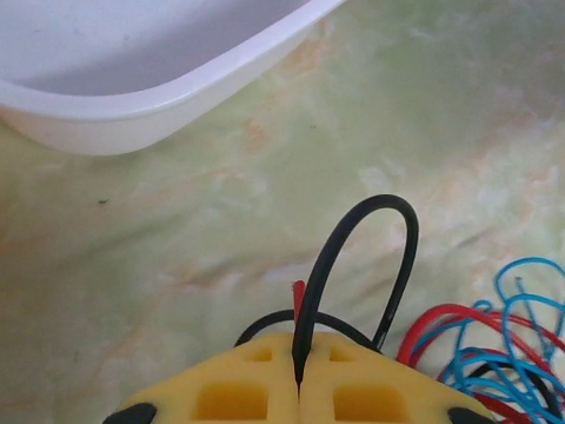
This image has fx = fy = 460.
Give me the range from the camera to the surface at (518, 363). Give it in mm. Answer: 168mm from the camera.
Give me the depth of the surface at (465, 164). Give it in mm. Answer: It's about 220mm away.
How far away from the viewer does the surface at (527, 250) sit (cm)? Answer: 21.8cm from the camera.
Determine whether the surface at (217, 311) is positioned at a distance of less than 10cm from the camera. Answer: No
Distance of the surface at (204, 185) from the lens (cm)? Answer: 18.1cm, roughly.
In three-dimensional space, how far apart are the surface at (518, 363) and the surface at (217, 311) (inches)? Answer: roughly 4.4in
